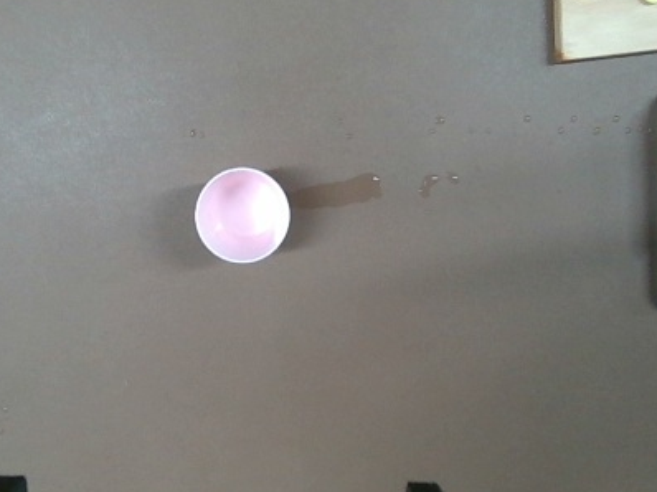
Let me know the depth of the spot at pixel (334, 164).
The camera is 599 millimeters from the spot at pixel (334, 164).
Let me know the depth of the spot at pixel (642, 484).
The camera is 680 millimeters from the spot at pixel (642, 484).
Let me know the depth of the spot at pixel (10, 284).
The camera is 584 millimeters from the spot at pixel (10, 284).
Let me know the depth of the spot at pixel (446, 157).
The camera is 609 millimeters from the spot at pixel (446, 157).
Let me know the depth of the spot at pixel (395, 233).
The camera is 615 millimeters from the spot at pixel (395, 233).
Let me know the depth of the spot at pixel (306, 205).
The camera is 602 millimeters from the spot at pixel (306, 205).
